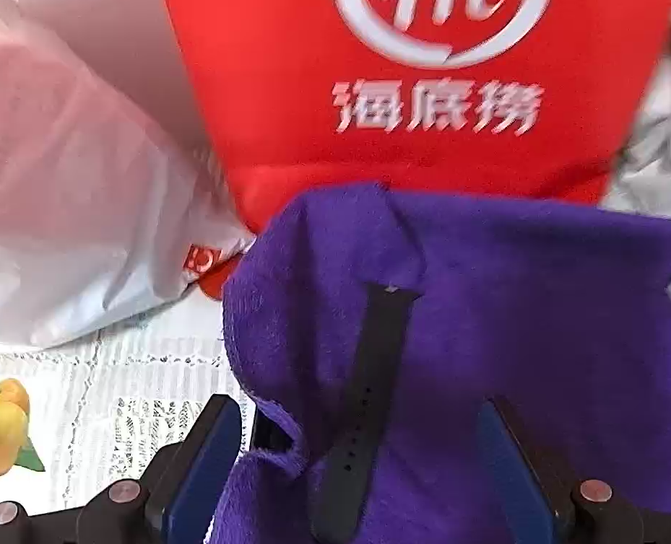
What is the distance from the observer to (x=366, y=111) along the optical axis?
19.7 cm

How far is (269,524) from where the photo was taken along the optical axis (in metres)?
0.15

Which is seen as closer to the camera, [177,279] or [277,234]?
[277,234]

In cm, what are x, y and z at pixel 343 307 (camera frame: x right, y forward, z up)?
(0.4, 23.0, -1.9)

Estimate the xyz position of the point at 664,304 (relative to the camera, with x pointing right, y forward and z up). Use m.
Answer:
(0.202, 0.219, -0.018)

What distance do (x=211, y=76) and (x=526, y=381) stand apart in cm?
21.1

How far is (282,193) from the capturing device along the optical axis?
0.24 m

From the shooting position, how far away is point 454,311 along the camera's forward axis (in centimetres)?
22.9

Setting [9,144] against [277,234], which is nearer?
[9,144]

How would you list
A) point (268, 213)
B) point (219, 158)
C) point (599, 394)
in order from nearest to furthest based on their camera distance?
1. point (599, 394)
2. point (219, 158)
3. point (268, 213)

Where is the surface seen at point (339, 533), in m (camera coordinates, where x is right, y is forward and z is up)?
(0.001, 0.169, -0.113)

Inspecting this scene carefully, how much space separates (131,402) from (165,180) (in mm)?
120

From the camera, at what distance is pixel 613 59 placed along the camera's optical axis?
0.16m

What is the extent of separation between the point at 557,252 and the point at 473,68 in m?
0.12

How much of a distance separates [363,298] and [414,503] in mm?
107

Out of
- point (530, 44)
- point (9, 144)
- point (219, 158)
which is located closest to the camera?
point (9, 144)

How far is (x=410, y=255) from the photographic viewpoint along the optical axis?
0.24 m

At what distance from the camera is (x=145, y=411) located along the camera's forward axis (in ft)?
0.69

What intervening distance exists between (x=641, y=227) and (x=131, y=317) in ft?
1.02

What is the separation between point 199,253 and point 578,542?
24.1cm

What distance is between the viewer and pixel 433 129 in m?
0.20

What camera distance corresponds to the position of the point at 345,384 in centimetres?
20.7
